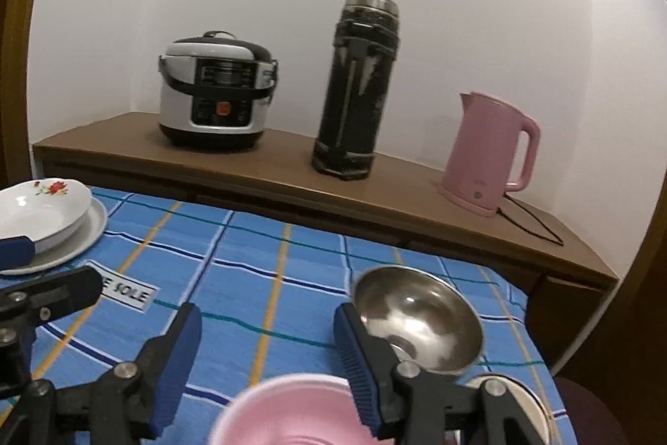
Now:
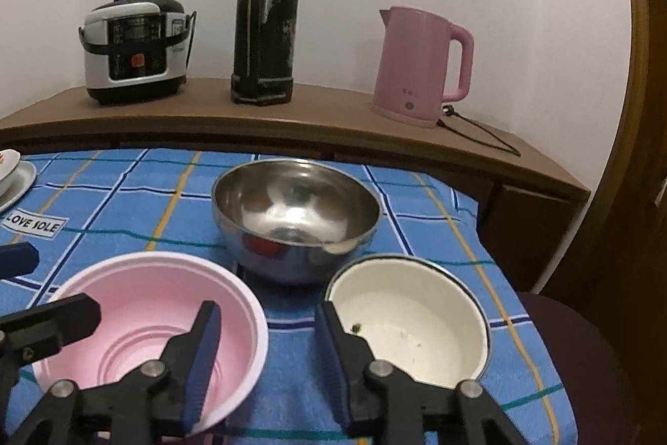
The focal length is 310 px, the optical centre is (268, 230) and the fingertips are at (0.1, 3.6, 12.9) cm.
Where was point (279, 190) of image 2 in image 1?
[395, 299]
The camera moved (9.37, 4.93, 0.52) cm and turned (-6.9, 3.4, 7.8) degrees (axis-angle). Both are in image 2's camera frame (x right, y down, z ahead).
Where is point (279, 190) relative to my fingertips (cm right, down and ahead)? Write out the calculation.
Same point in image 1: (395, 299)
Lens distortion: too large to triangulate
Depth: about 27.0 cm
Right of the camera = (x - centre x) * depth / focal length = (279 - 268) * 27.0 / 310 = 1.0 cm
Down from the camera = (y - centre y) * depth / focal length = (190 - 230) * 27.0 / 310 = -3.5 cm
Offset = (right, down, depth) - fingertips = (1.0, -3.5, 27.0) - (0.1, 3.6, 12.9) = (0.9, -7.1, 14.1) cm
Between the fingers? no
